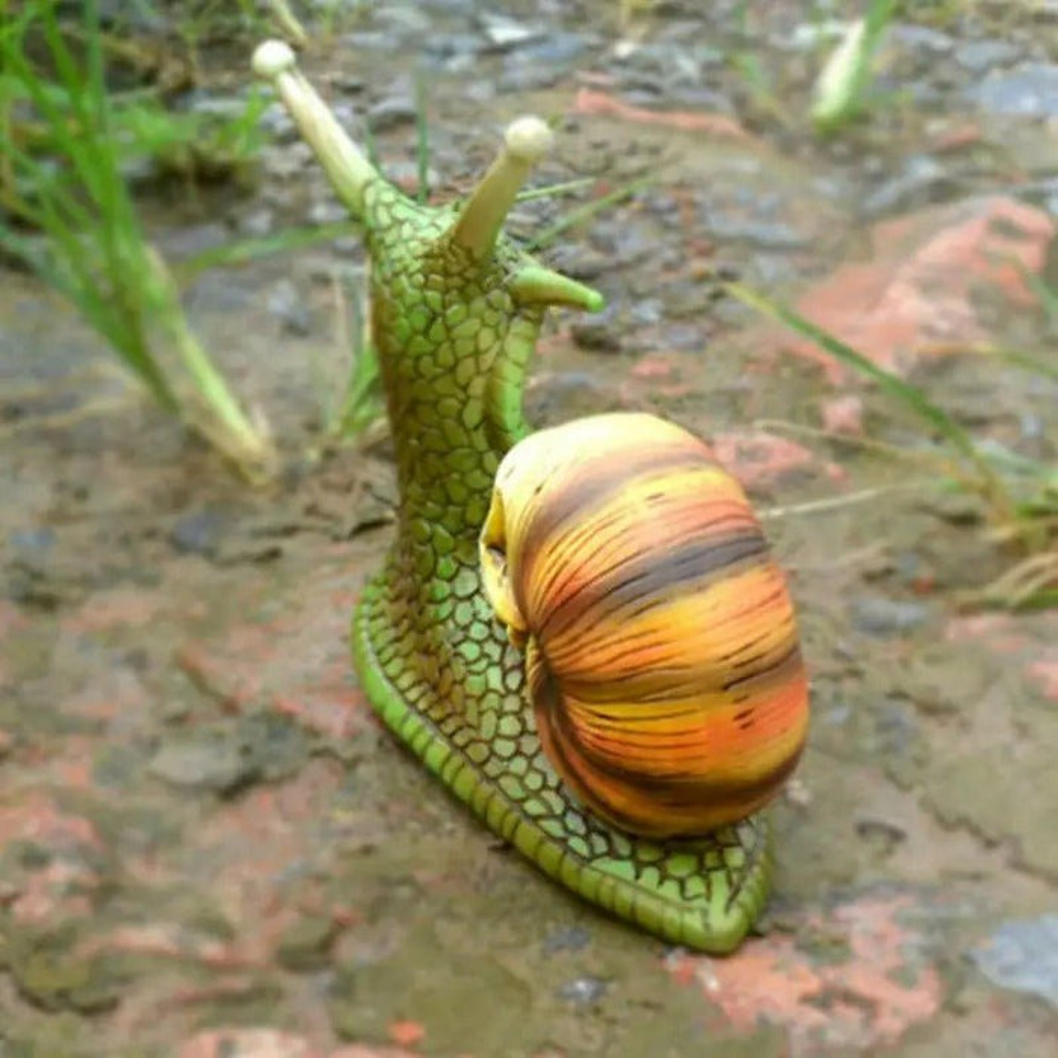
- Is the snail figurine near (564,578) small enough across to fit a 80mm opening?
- Yes.
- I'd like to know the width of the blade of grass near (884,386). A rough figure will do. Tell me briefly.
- Around 3mm, I'd say.
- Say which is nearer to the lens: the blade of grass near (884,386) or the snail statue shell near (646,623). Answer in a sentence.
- It's the snail statue shell.
